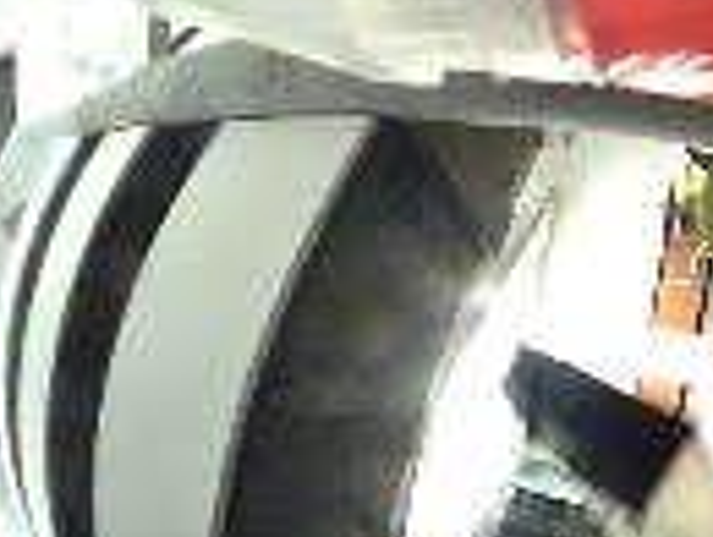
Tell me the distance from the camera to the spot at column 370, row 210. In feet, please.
7
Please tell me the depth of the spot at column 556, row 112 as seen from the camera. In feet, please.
5
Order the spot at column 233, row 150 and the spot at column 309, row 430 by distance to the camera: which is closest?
spot at column 309, row 430
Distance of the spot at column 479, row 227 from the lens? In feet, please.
9
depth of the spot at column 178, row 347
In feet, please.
7
